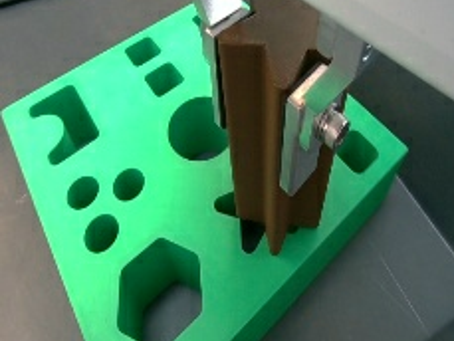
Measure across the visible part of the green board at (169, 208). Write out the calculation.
Real size ≈ 24.5 cm
Opposite edges: (38, 90), (282, 310)
Size in the image = sqrt((282 - 38)^2 + (310 - 90)^2) = 329 px
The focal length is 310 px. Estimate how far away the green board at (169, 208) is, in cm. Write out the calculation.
Depth = focal length * real size / size in the image = 310 * 24.5 / 329 = 23.1 cm
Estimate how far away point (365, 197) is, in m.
0.218
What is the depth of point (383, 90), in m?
0.280
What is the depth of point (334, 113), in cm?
11.0
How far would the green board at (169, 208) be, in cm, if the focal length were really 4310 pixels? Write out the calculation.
Depth = focal length * real size / size in the image = 4310 * 24.5 / 329 = 321.0 cm
